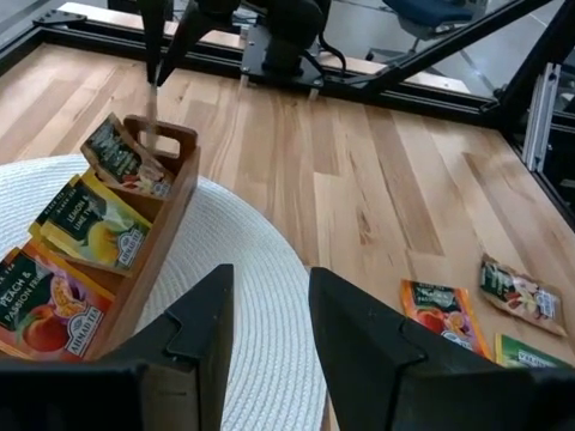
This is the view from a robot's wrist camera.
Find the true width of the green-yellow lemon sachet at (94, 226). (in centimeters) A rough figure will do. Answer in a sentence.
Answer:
The real width of the green-yellow lemon sachet at (94, 226) is roughly 6 centimeters.
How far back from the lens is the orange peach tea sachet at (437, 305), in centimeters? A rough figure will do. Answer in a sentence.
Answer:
Measured from the camera, the orange peach tea sachet at (437, 305) is 34 centimeters away.
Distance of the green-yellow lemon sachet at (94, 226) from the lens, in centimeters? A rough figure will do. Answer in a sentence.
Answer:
The green-yellow lemon sachet at (94, 226) is at a depth of 28 centimeters.
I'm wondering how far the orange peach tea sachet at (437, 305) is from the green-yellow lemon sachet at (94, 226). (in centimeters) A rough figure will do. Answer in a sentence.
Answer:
The 3D distance between the green-yellow lemon sachet at (94, 226) and the orange peach tea sachet at (437, 305) comes to 29 centimeters.
